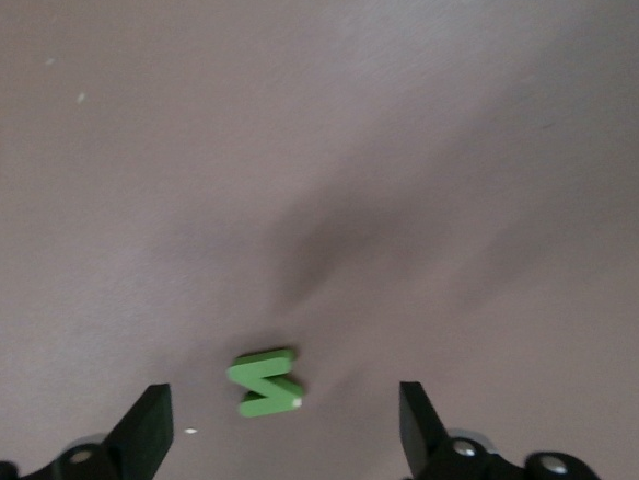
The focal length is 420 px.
**Question:** Depth of the point at (497, 41) from the viewer? A rough figure will do.
**Answer:** About 18 cm.

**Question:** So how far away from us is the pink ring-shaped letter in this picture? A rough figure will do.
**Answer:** Not found.

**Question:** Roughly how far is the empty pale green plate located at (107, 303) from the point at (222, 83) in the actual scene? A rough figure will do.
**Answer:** Not in the image.

**Question:** Estimate the true distance between the green letter located at (265, 384) and the point at (15, 168). A rough figure will do.
**Answer:** About 16 cm.

